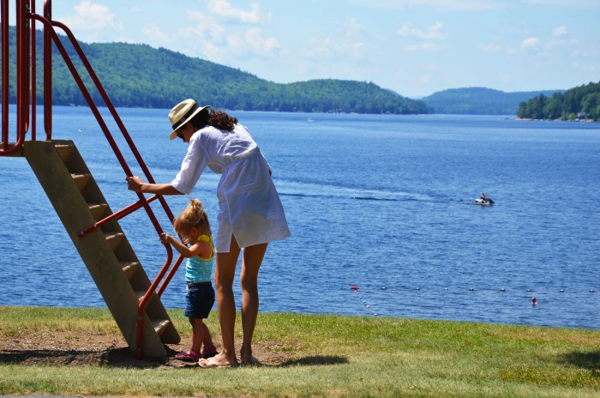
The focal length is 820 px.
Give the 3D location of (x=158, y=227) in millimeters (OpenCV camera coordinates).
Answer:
(-1421, 288, 8242)

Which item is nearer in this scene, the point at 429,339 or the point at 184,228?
the point at 184,228

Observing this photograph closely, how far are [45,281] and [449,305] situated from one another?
12.6 meters

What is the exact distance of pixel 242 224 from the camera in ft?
23.2

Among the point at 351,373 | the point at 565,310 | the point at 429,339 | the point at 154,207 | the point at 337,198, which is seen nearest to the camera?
the point at 351,373

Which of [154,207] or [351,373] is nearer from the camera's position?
[351,373]

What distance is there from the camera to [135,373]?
6.81 m

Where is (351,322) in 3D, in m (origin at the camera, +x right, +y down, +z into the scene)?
(0.67, 1.60, 10.62)

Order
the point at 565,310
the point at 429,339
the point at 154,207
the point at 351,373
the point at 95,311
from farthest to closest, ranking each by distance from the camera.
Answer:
1. the point at 154,207
2. the point at 565,310
3. the point at 95,311
4. the point at 429,339
5. the point at 351,373

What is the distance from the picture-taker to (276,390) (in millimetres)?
5969

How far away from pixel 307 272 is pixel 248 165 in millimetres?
22462

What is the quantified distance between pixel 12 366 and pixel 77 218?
146 centimetres

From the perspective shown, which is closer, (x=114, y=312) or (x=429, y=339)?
(x=114, y=312)

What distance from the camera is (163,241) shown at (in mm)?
7426

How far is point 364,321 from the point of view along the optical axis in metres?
11.0

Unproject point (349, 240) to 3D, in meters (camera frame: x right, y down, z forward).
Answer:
(2.26, 1.91, 37.75)

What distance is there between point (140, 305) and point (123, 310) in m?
0.19

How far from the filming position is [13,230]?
3672 cm

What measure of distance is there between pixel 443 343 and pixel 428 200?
158 feet

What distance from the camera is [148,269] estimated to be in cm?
2812

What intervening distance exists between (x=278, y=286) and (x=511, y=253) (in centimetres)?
1361

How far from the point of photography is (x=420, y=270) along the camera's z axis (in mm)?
30672

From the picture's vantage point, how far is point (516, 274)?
31.0 m
